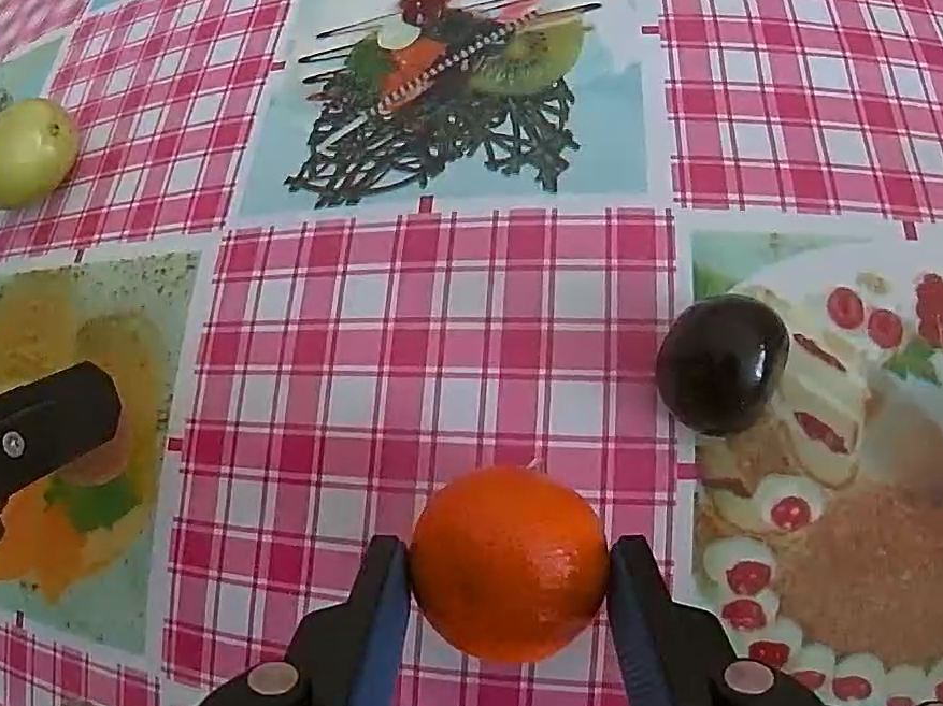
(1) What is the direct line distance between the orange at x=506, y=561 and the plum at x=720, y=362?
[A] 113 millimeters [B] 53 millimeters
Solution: [B]
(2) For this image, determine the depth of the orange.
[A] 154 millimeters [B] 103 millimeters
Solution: [B]
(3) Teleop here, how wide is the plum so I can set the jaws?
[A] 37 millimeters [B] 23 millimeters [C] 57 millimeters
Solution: [B]
